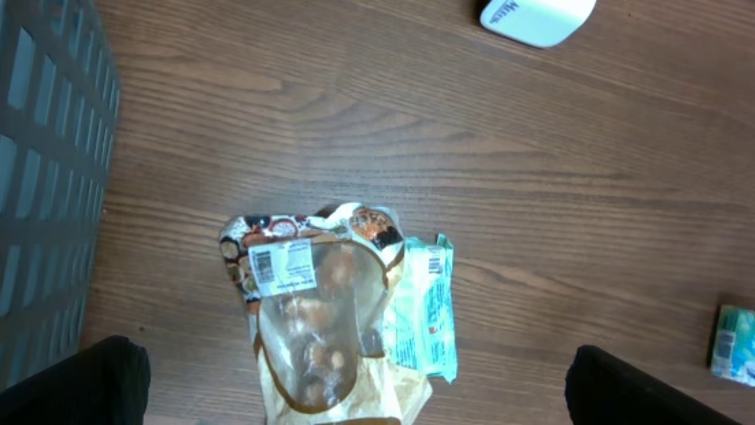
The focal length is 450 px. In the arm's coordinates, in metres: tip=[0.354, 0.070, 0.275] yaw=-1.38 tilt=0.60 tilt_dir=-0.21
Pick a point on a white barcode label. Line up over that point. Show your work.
White barcode label: pixel (280, 261)
Where the gripper would land: (266, 280)
Offset right in the picture ≈ 0.010 m
Offset up in the picture ≈ 0.014 m
Picture right, in the arm's axes = (cos(yaw), sin(yaw)) = (cos(-1.38), sin(-1.38)) = (0.190, -0.982)
Picture up, in the arm's axes = (-sin(yaw), cos(yaw)) = (0.982, 0.190)
Move = offset right · picture right + offset up · picture up = 0.010 · (0.190, -0.982) + 0.014 · (0.982, 0.190) = (0.016, -0.007) m
New position = tip + move = (0.354, 0.070) + (0.016, -0.007) = (0.370, 0.063) m
Length of the move = √(0.016² + (-0.007)²) = 0.017 m
Lined up to begin with (within 0.02 m)? 0.017 < 0.02, so yes
